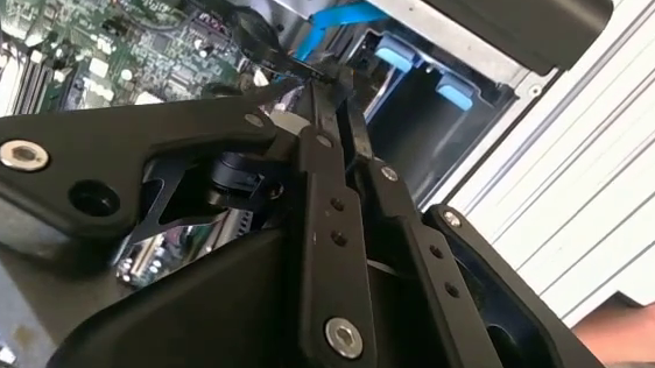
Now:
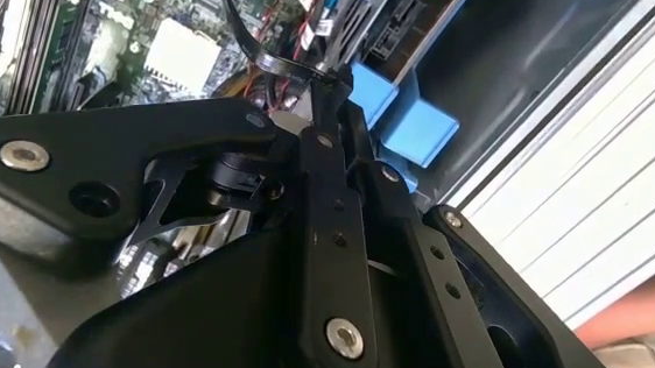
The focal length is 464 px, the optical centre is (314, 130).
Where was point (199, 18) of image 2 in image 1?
[172, 92]
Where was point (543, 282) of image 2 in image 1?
hidden
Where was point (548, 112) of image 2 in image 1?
[443, 199]
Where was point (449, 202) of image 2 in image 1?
hidden
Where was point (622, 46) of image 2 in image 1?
[493, 151]
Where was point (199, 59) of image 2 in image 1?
hidden
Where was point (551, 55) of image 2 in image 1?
[449, 149]
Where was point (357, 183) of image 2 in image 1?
on the gripper
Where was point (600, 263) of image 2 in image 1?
hidden
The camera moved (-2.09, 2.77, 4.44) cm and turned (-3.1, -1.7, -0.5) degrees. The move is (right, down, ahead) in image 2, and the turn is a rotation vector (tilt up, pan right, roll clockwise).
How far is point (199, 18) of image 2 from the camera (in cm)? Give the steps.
Match in image 1: (172, 92)
Lens distortion: small
Corrected for the turn = (172, 92) rotated by (3.1, 1.7, 0.5) degrees = (187, 66)
Disparity in y = 66 - 18 = 48 px
Pixels from centre = 66 - 130 = -64 px
Depth = (focal length * move down - pixels from centre * move ahead) / disparity = (464 * 2.77 - (-64) * 4.44) / 48 = (1285.28 - (-284.16)) / 48 = 1569.44 / 48 = 32.7 cm
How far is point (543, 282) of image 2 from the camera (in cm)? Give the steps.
Match in image 1: hidden, so can't triangulate
Depth: about 42.2 cm
